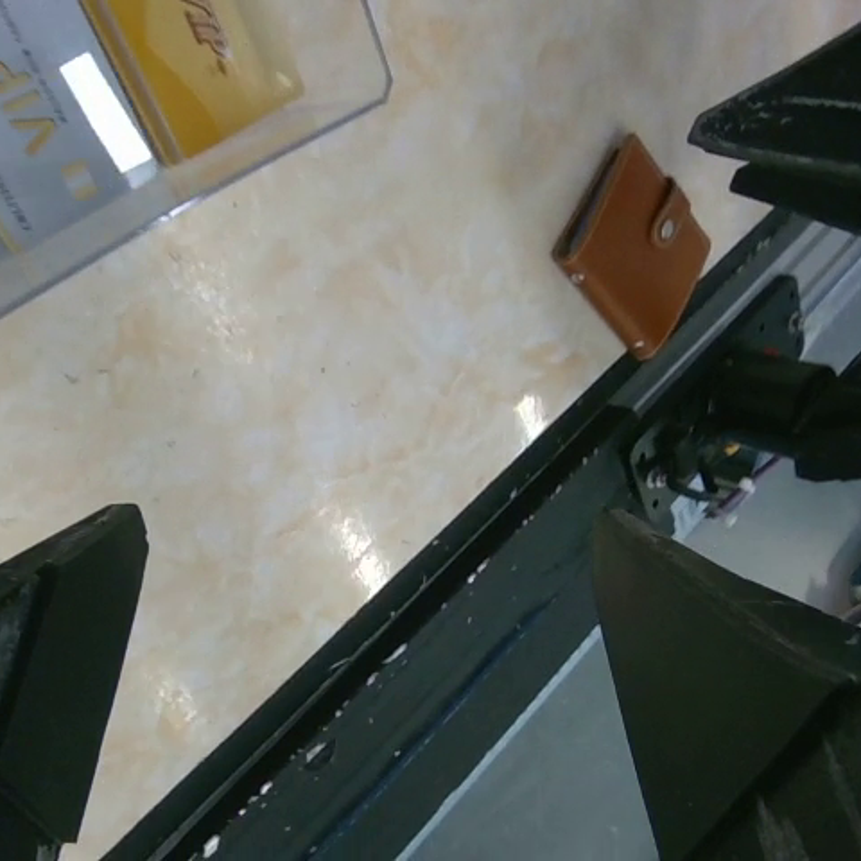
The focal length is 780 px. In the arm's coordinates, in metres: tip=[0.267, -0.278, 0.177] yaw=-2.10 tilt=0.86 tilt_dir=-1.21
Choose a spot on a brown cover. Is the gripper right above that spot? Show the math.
Brown cover: at (630, 252)
Spot straight below the gripper: (94, 397)
Error right in the image ≈ 0.282 m
Error up in the image ≈ 0.050 m
Image right, in the arm's axes = (cos(yaw), sin(yaw)) = (cos(-2.10), sin(-2.10)) = (-0.505, -0.863)
Image up, in the arm's axes = (-sin(yaw), cos(yaw)) = (0.863, -0.505)
Move = error right · image right + error up · image up = 0.282 · (-0.505, -0.863) + 0.050 · (0.863, -0.505) = (-0.099, -0.269) m
New position = tip + move = (0.267, -0.278) + (-0.099, -0.269) = (0.168, -0.547) m
Distance to move = √((-0.099)² + (-0.269)²) = 0.287 m
Lined up (within 0.02 m)? 0.287 ≥ 0.02, so no
